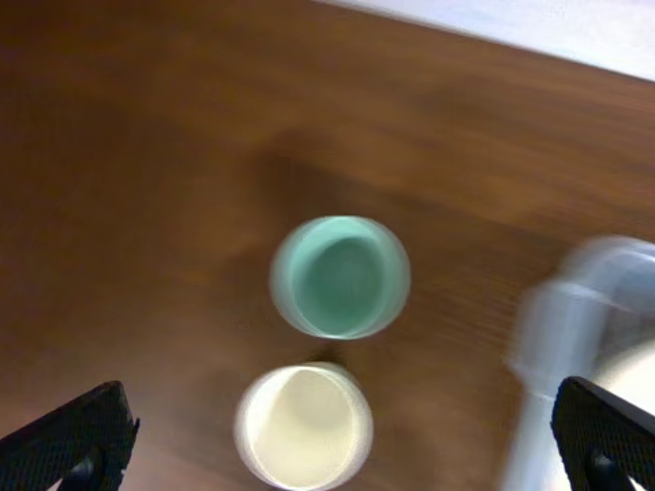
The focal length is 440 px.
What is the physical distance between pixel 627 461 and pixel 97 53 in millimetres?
487

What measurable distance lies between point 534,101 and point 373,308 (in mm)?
218

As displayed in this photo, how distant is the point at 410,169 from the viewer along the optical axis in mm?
368

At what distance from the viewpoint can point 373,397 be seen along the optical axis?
0.35 meters

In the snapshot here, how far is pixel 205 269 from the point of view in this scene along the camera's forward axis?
382mm

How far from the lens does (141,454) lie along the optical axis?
372 mm

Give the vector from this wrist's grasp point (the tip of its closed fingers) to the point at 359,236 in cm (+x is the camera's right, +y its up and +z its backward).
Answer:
(2.3, 4.1, -26.3)

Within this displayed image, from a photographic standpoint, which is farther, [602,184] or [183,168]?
[183,168]

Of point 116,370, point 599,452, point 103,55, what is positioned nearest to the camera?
point 599,452

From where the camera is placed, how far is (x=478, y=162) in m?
0.36

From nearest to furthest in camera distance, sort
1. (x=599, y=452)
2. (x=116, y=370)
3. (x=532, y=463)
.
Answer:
(x=599, y=452), (x=532, y=463), (x=116, y=370)

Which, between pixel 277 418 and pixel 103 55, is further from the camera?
pixel 103 55

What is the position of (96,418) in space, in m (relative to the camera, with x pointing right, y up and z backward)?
(-0.043, -0.032, -0.084)

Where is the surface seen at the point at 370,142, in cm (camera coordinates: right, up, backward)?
(3.7, 8.7, -37.5)

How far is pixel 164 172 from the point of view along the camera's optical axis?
1.304 feet

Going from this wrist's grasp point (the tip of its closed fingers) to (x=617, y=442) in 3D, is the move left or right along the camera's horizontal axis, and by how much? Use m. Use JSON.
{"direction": "right", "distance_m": 0.046}

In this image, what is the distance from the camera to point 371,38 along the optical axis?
1.264 ft

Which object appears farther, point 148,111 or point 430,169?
point 148,111

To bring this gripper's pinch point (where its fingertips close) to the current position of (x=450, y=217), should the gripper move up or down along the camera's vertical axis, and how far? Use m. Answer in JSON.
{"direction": "up", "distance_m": 0.057}

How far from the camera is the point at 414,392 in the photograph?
0.35 meters

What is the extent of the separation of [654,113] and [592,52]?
0.232 ft

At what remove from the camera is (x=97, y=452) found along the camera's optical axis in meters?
0.09

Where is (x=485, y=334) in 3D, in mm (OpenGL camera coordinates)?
(125, -71, -346)

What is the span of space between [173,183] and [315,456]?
0.831ft

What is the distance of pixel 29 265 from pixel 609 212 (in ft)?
1.63

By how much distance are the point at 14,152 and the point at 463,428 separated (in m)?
0.47

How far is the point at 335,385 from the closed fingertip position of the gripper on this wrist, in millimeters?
270
